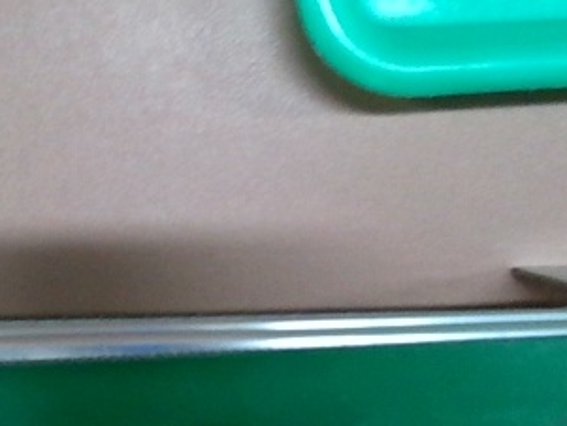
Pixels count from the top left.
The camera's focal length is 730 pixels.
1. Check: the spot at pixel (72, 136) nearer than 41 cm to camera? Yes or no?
Yes
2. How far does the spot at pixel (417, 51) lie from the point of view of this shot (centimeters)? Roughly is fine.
The distance from the camera to the spot at pixel (417, 51) is 20 cm.
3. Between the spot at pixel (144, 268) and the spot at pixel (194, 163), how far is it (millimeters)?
Taking depth into account, the spot at pixel (194, 163) and the spot at pixel (144, 268) are 35 mm apart.
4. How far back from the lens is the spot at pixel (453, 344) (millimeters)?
In camera coordinates, the spot at pixel (453, 344) has a depth of 158 mm.
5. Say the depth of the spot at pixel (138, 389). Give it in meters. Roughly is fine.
Looking through the camera, the spot at pixel (138, 389) is about 0.15 m away.
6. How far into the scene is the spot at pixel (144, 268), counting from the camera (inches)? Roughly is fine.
Looking through the camera, the spot at pixel (144, 268) is about 8 in away.
